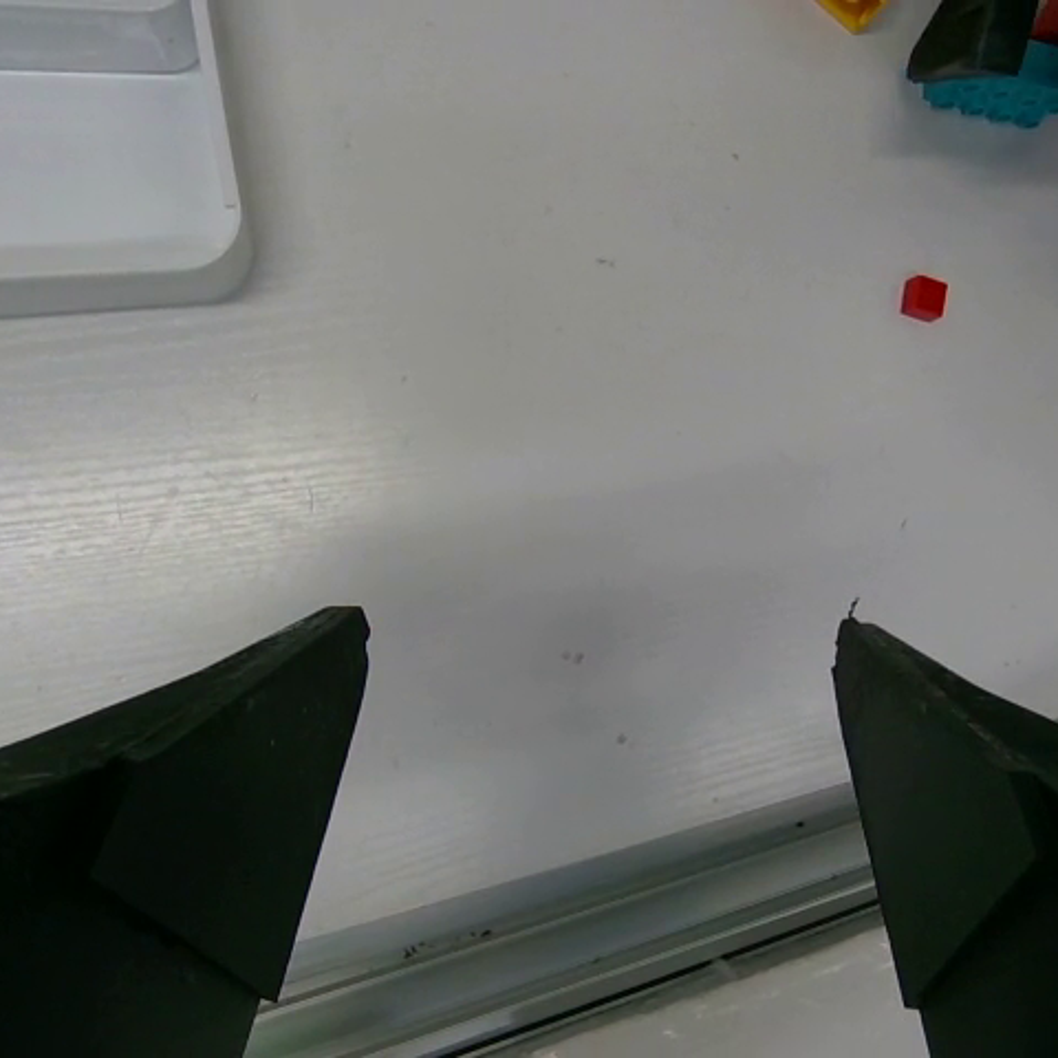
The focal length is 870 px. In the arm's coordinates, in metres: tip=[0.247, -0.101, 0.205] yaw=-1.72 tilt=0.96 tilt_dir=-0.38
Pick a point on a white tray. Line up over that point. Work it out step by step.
White tray: pixel (80, 188)
Where the gripper would land: (456, 599)
Error right in the image ≈ -0.130 m
Error up in the image ≈ 0.139 m
Image right, in the arm's axes = (cos(yaw), sin(yaw)) = (cos(-1.72), sin(-1.72)) = (-0.149, -0.989)
Image up, in the arm's axes = (-sin(yaw), cos(yaw)) = (0.989, -0.149)
Move = error right × image right + error up × image up = -0.130 × (-0.149, -0.989) + 0.139 × (0.989, -0.149) = (0.157, 0.108) m
New position = tip + move = (0.247, -0.101) + (0.157, 0.108) = (0.404, 0.007) m
Length of the move = √(0.157² + 0.108²) = 0.191 m
Lined up already (within 0.02 m)? 0.191 ≥ 0.02, so no
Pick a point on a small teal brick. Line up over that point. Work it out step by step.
Small teal brick: pixel (1019, 100)
Where the gripper would land: (456, 599)
Error right in the image ≈ 0.245 m
Error up in the image ≈ 0.228 m
Image right, in the arm's axes = (cos(yaw), sin(yaw)) = (cos(-1.72), sin(-1.72)) = (-0.149, -0.989)
Image up, in the arm's axes = (-sin(yaw), cos(yaw)) = (0.989, -0.149)
Move = error right × image right + error up × image up = 0.245 × (-0.149, -0.989) + 0.228 × (0.989, -0.149) = (0.189, -0.276) m
New position = tip + move = (0.247, -0.101) + (0.189, -0.276) = (0.436, -0.377) m
Length of the move = √(0.189² + (-0.276)²) = 0.335 m
Lined up already (within 0.02 m)? 0.335 ≥ 0.02, so no
